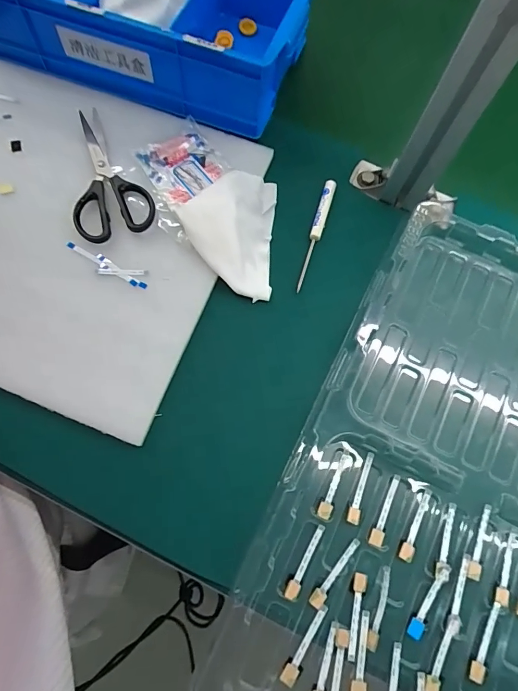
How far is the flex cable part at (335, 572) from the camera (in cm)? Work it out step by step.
Opposite edges: (355, 538), (312, 607)
Actual size ≈ 6.5 cm
Size in pixels = sqrt((355 - 312)^2 + (607 - 538)^2) = 81 px
Focal length ≈ 400 px
Depth = focal length * actual size / size in pixels = 400 * 6.5 / 81 = 32.1 cm
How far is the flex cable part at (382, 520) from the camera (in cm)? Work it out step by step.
Opposite edges: (394, 475), (374, 547)
Actual size ≈ 6.3 cm
Size in pixels = sqrt((394 - 374)^2 + (547 - 475)^2) = 75 px
Depth = focal length * actual size / size in pixels = 400 * 6.3 / 75 = 33.6 cm
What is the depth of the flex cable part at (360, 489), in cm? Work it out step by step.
Opposite edges: (369, 452), (352, 524)
Actual size ≈ 6.3 cm
Size in pixels = sqrt((369 - 352)^2 + (524 - 452)^2) = 74 px
Depth = focal length * actual size / size in pixels = 400 * 6.3 / 74 = 34.1 cm
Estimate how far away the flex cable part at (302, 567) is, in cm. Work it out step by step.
Opposite edges: (320, 524), (287, 600)
Actual size ≈ 6.7 cm
Size in pixels = sqrt((320 - 287)^2 + (600 - 524)^2) = 83 px
Depth = focal length * actual size / size in pixels = 400 * 6.7 / 83 = 32.3 cm
